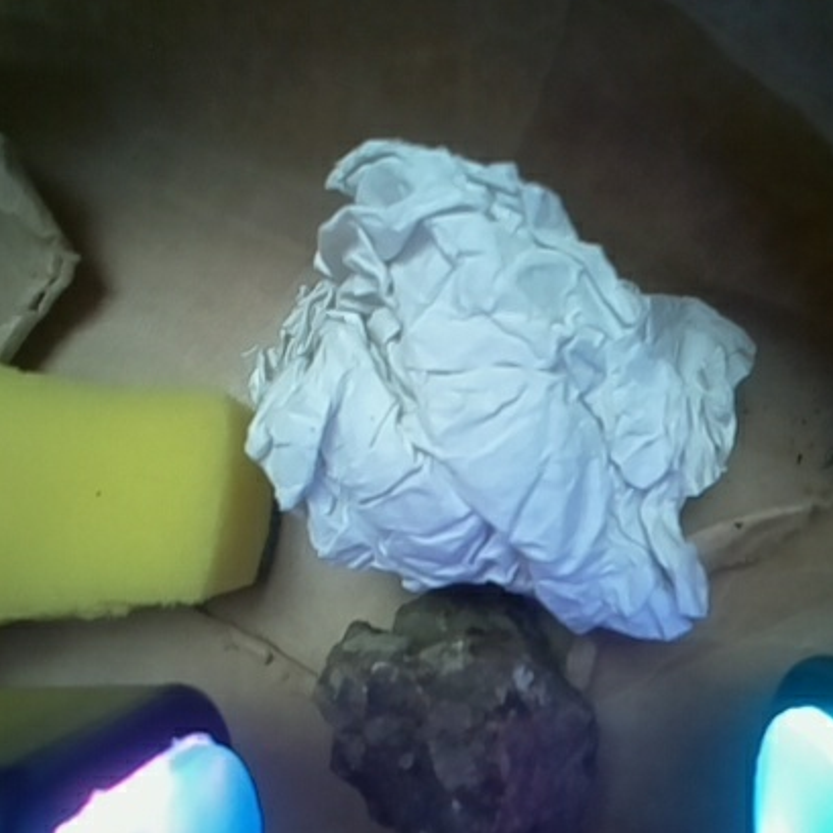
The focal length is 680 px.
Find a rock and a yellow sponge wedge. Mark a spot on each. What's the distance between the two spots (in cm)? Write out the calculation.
Rock: at (463, 732), depth ≈ 7.1 cm
Yellow sponge wedge: at (15, 493), depth ≈ 7.8 cm
Gap in the image plane ≈ 6.0 cm
Depth gap = 7.8 - 7.1 = 0.7 cm
Total distance = √(gap in the image plane² + depth gap²) = √(6.0² + 0.7²) = 6.0 cm
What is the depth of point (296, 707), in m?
0.102
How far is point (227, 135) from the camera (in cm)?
11.1
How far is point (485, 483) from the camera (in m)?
0.064
